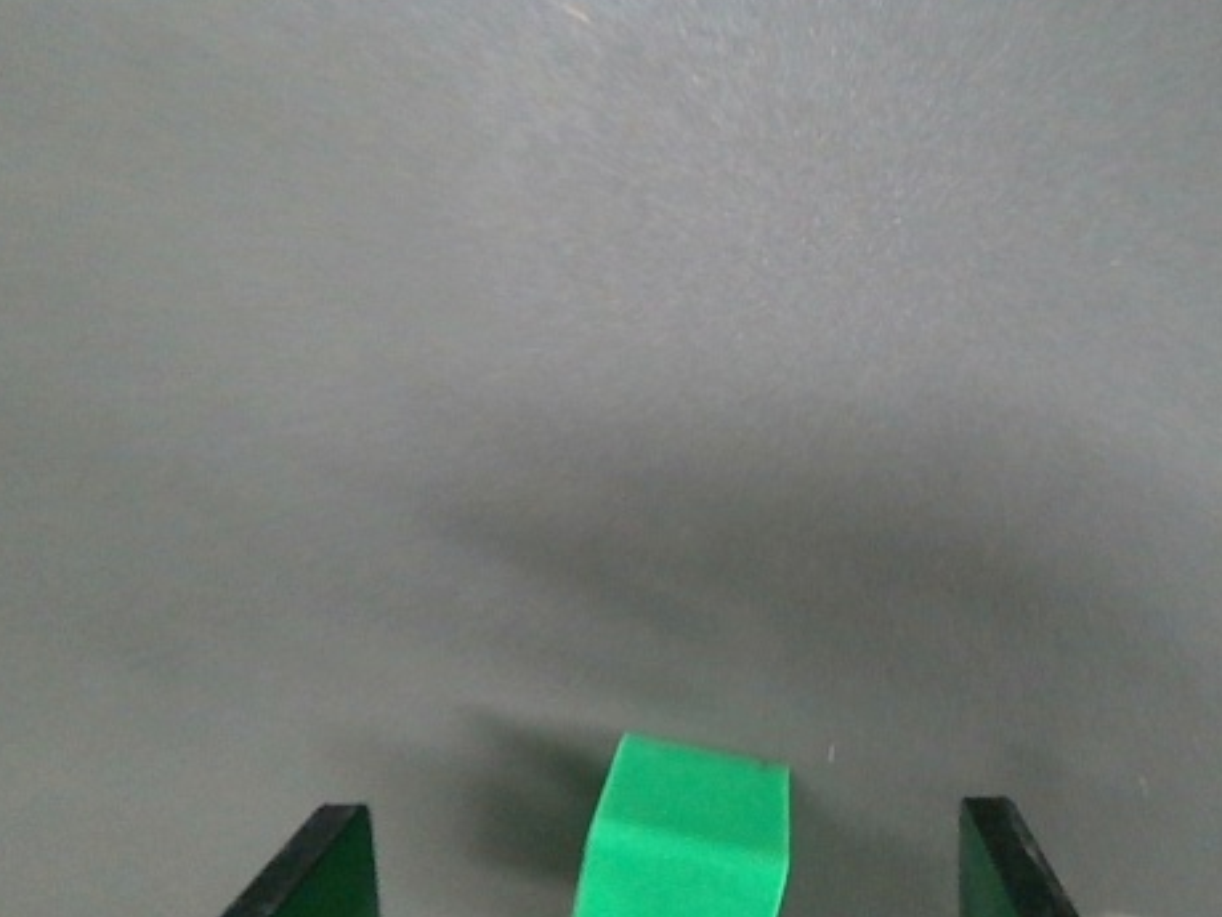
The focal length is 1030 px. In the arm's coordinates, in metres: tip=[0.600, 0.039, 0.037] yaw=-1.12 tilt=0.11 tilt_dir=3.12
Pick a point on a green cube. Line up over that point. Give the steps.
Green cube: at (676, 886)
Spot straight below the gripper: (674, 858)
Gap right in the image ≈ 0.000 m
Gap up in the image ≈ -0.005 m
Image right, in the arm's axes = (cos(yaw), sin(yaw)) = (cos(-1.12), sin(-1.12)) = (0.436, -0.900)
Image up, in the arm's axes = (-sin(yaw), cos(yaw)) = (0.900, 0.436)
Move = gap right · image right + gap up · image up = 0.000 · (0.436, -0.900) + (-0.005) · (0.900, 0.436) = (-0.005, -0.002) m
Goal = tip + move = (0.600, 0.039) + (-0.005, -0.002) = (0.595, 0.037) m
Length of the move = √((-0.005)² + (-0.002)²) = 0.005 m
Already lined up (within 0.02 m)? 0.005 < 0.02, so yes
